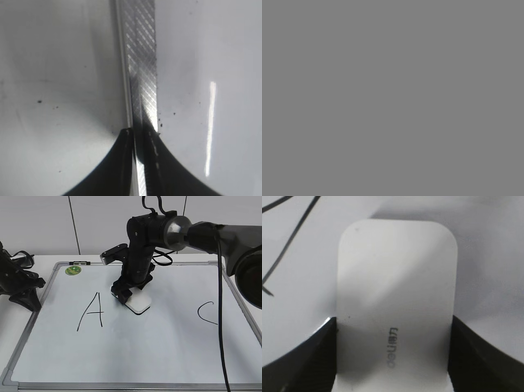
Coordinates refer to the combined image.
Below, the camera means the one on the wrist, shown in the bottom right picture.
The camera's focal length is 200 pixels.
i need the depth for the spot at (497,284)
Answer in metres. 0.154 m.
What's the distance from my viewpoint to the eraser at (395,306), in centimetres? 10.5 cm.
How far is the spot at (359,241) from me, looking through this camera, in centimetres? 10.4 cm.
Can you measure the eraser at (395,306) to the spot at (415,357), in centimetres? 2.9 cm.
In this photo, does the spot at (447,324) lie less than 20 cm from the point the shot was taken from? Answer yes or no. Yes.
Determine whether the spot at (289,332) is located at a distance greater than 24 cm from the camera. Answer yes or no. No.
